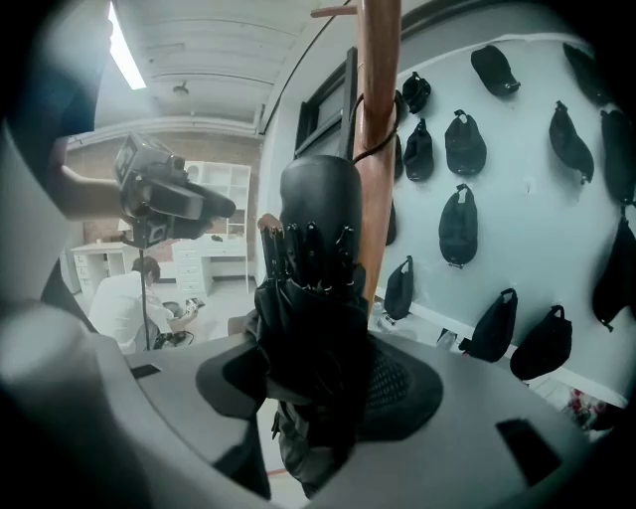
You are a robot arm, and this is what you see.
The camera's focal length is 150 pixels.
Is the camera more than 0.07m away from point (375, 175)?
yes
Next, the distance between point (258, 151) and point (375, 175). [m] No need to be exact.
3.0m
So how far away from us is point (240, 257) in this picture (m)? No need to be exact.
2.4m
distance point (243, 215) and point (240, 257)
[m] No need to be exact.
0.7m
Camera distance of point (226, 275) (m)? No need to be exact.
2.3m
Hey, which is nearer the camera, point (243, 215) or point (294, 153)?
point (294, 153)
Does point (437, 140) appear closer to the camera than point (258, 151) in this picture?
yes
